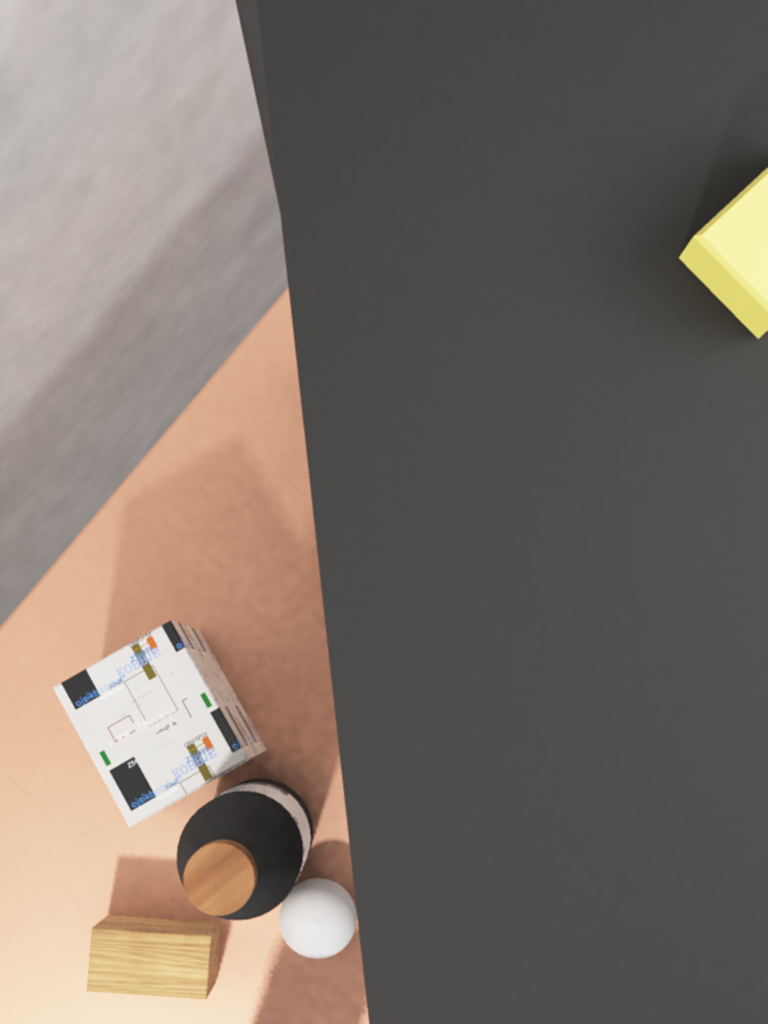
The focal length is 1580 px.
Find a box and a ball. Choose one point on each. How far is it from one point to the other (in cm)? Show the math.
Box: at (159, 720), depth ≈ 77.9 cm
Ball: at (317, 918), depth ≈ 84.8 cm
Difference across the image ≈ 13.8 cm
Depth difference = 84.8 - 77.9 = 6.9 cm
Distance = √(difference across the image² + depth difference²) = √(13.8² + 6.9²) = 15.4 cm
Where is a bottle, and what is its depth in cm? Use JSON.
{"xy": [245, 849], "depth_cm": 68.0}
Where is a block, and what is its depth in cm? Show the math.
Pixel: (153, 957)
Edges: (90, 952), (217, 961)
Size in the image = √((217 - 90)² + (961 - 952)²) = 127 px
Actual size ≈ 6.8 cm
Depth = focal length · actual size / size in the image = 1580 · 6.8 / 127 = 84.6 cm
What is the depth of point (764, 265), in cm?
33.8
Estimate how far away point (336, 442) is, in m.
0.35
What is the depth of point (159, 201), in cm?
125.4
